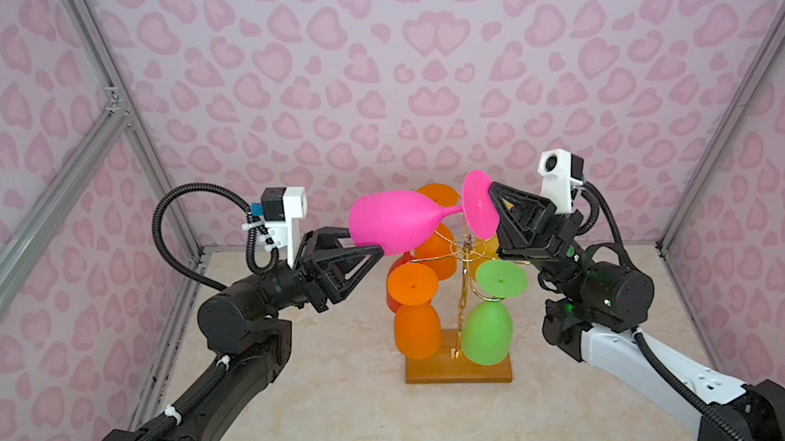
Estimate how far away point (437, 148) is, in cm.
105.9
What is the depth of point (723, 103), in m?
0.980
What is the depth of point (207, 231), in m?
1.229
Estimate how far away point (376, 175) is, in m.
1.108
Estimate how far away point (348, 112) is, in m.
0.994
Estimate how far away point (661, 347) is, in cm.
56.4
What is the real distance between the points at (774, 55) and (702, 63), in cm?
11.1
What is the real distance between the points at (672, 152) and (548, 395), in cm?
59.6
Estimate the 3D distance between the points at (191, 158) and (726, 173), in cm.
113.9
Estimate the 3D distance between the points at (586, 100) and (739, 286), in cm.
50.0
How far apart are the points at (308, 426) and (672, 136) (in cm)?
95.2
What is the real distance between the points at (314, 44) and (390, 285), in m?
0.492
